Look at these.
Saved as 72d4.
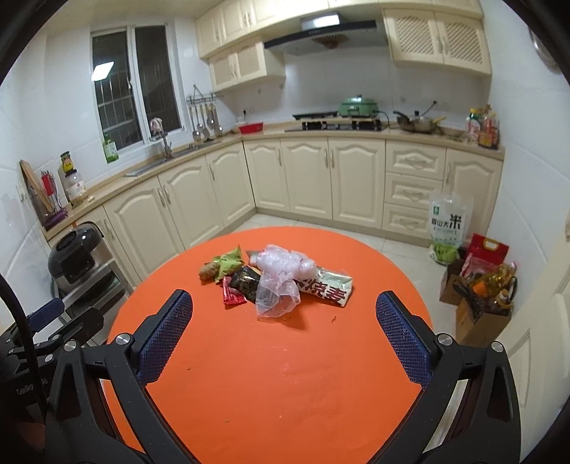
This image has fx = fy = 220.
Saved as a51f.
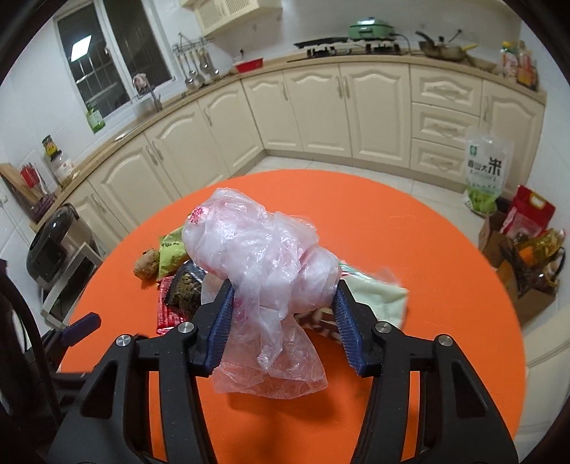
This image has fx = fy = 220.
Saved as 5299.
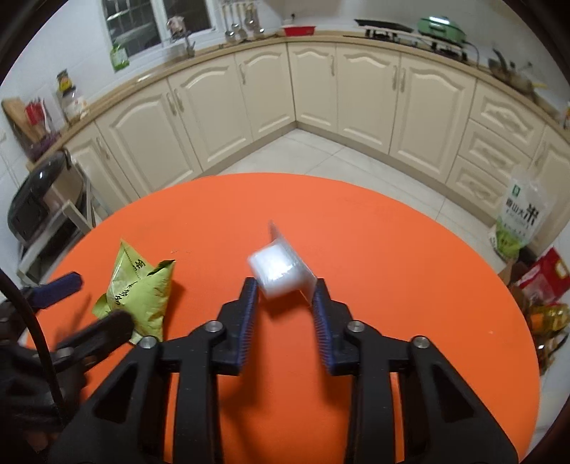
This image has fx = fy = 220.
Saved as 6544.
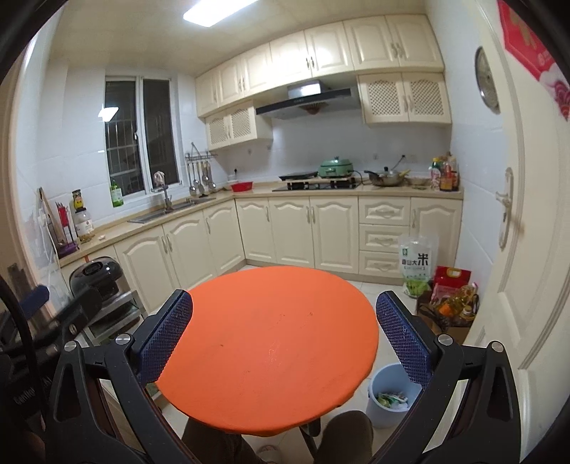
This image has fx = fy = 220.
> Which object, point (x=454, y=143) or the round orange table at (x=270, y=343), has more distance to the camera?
Point (x=454, y=143).
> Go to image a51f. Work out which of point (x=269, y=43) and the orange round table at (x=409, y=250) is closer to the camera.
The orange round table at (x=409, y=250).
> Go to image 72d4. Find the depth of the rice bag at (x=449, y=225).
~1087 millimetres.
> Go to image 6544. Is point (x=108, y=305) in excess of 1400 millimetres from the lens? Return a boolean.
False
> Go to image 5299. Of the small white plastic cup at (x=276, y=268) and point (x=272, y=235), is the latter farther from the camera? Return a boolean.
True
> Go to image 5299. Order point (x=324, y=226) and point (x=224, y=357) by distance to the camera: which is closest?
Point (x=224, y=357).
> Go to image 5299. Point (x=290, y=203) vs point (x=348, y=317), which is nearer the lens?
Point (x=348, y=317).
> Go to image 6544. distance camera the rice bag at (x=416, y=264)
~1378 millimetres.
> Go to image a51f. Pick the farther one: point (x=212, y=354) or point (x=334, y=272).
Point (x=334, y=272).
